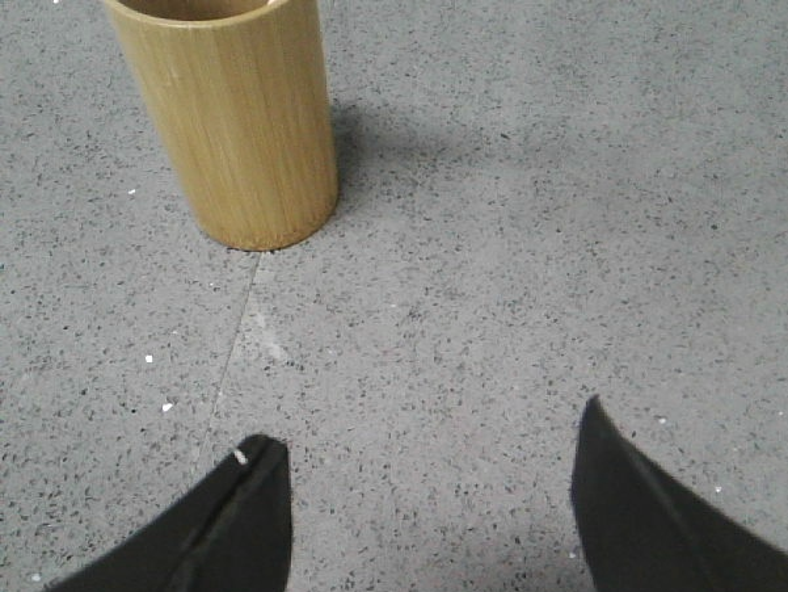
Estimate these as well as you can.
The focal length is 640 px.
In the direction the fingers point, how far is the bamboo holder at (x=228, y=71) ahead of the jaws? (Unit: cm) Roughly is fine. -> 16 centimeters.
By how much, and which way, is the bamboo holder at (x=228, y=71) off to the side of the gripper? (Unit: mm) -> 75 millimeters to the left.
